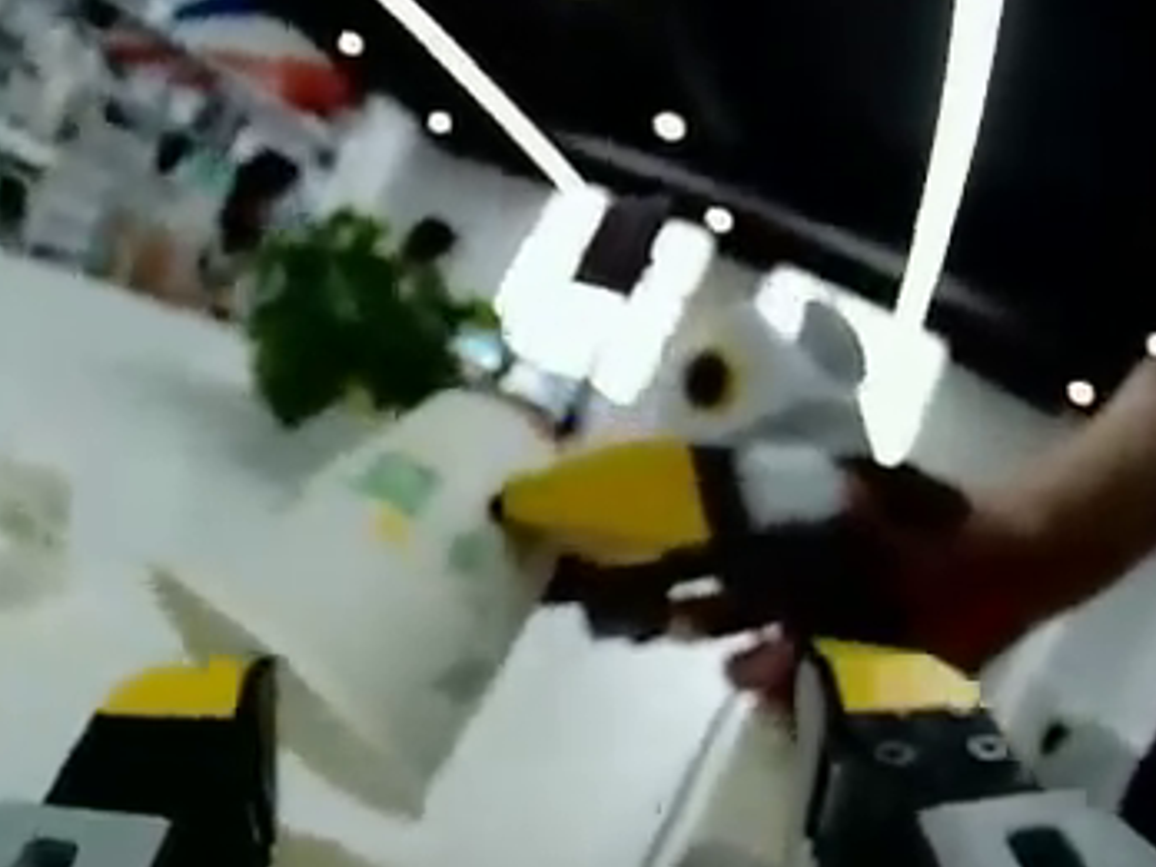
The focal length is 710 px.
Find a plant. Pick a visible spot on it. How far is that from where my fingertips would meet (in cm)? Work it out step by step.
Where the fingertips would meet: pixel (511, 628), depth ≈ 12.4 cm
Plant: pixel (350, 327), depth ≈ 71.9 cm
Ahead = object depth - fingertip depth = 71.9 - 12.4 = 59.5 cm
Right of the fingertips ≈ -17.8 cm
Down from the fingertips ≈ -8.0 cm
Straight-line distance = √(ahead² + right² + down²) = √(59.5² + (-17.8)² + (-8.0)²) = 62.6 cm
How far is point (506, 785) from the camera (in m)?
0.405
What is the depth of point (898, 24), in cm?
237.9
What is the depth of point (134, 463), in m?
0.565
